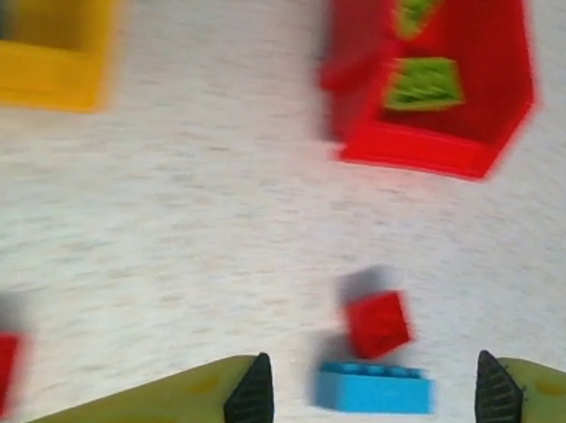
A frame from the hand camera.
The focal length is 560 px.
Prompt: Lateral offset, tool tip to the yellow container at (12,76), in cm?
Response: Left by 14.7 centimeters

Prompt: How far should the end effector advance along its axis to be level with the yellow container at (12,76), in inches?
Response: 5.7 inches

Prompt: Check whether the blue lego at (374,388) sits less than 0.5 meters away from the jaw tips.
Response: Yep

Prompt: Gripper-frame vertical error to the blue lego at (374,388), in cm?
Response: Down by 16.0 centimeters

